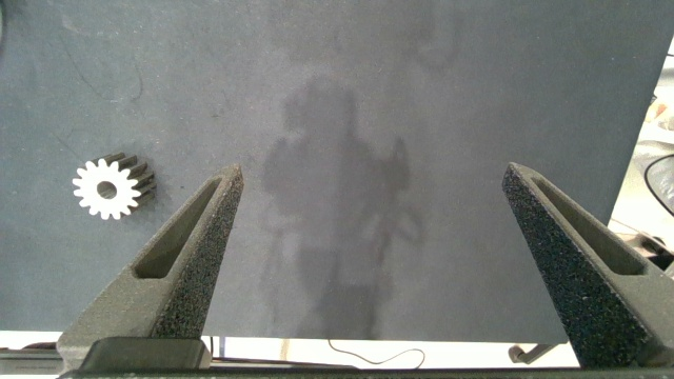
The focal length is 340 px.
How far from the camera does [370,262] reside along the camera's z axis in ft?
1.127

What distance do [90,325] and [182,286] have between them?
18 mm

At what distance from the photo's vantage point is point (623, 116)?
0.323 metres

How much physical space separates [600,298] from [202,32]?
30.0 cm

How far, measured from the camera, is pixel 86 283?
32.4cm

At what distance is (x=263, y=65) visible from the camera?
0.284m

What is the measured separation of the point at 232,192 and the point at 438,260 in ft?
0.918

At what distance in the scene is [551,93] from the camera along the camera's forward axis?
0.311m

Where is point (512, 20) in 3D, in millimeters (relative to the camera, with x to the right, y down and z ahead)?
(146, -146, 291)

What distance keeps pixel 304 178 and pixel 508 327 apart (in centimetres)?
28.4

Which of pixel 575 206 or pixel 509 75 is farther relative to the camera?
pixel 509 75

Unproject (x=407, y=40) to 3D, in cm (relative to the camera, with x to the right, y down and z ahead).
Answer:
(5.5, -12.7, 28.8)

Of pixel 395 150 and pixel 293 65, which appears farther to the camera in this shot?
pixel 395 150

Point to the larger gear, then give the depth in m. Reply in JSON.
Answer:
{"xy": [111, 188], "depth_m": 0.283}

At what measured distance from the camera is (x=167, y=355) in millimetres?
61

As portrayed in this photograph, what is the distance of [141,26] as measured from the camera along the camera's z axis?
0.879ft

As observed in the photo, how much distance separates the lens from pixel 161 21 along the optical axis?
0.268m

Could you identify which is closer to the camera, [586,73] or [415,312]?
[586,73]
